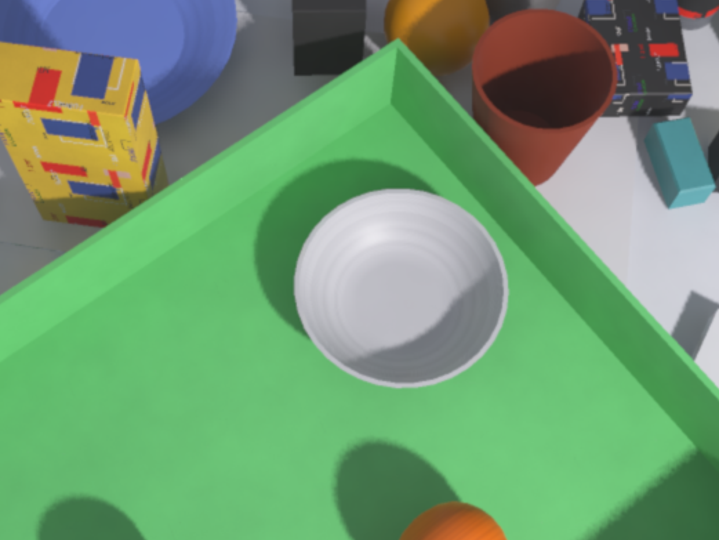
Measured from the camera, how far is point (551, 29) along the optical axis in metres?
0.751

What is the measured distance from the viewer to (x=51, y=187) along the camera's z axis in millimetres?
730

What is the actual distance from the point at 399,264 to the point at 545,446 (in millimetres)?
153

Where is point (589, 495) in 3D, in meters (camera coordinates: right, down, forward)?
(0.144, 0.141, 0.722)

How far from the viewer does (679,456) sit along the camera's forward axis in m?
0.733

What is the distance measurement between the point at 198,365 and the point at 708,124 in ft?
1.321

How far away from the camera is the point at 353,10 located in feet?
2.501

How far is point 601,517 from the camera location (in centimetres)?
71.7

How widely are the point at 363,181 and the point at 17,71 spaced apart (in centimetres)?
25.6

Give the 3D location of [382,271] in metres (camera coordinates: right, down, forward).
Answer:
(0.016, 0.001, 0.770)

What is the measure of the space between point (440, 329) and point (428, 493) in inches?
4.24

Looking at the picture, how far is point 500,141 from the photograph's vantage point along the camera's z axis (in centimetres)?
74.0

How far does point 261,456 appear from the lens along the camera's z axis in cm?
72.3

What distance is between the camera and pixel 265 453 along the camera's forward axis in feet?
2.374

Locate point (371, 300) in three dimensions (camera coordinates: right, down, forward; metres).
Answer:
(0.008, 0.020, 0.762)

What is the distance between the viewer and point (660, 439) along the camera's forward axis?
0.737m

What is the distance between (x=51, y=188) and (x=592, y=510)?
397 millimetres
